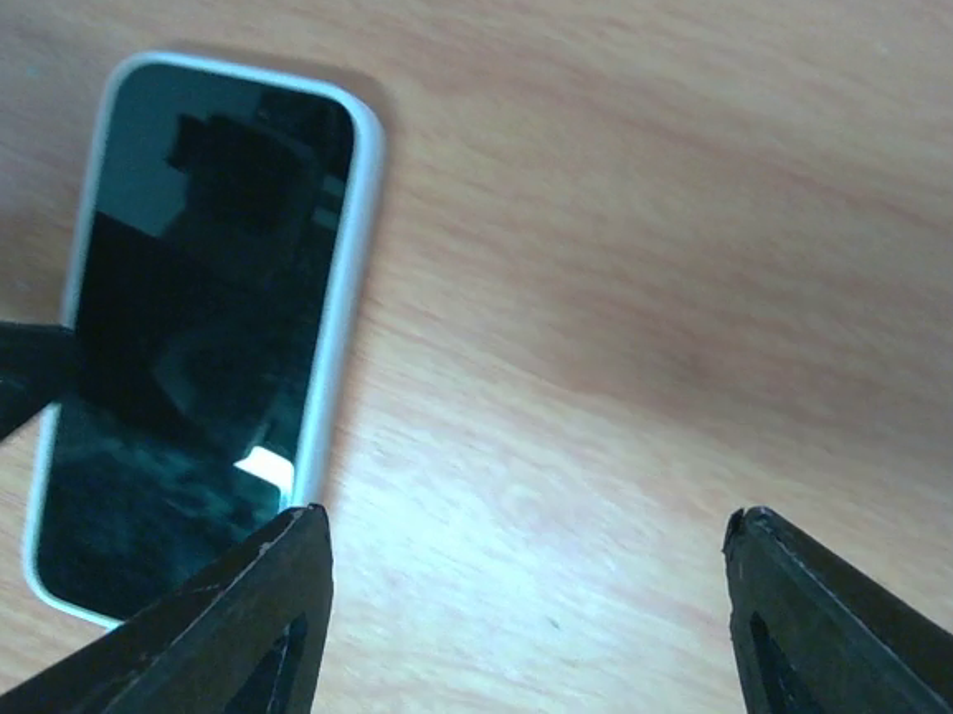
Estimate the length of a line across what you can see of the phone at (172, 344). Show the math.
Physical span ≈ 7.6 cm
Edge pixels: (66, 324), (339, 376)
Apparent span = sqrt((339 - 66)^2 + (376 - 324)^2) = 278 px
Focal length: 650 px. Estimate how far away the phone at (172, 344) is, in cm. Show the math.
Depth = focal length * physical span / apparent span = 650 * 7.6 / 278 = 17.8 cm
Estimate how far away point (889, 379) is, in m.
0.153
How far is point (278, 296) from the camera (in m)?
0.162
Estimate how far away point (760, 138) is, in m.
0.156
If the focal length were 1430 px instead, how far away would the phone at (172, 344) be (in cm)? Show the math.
Depth = focal length * physical span / apparent span = 1430 * 7.6 / 278 = 39.1 cm
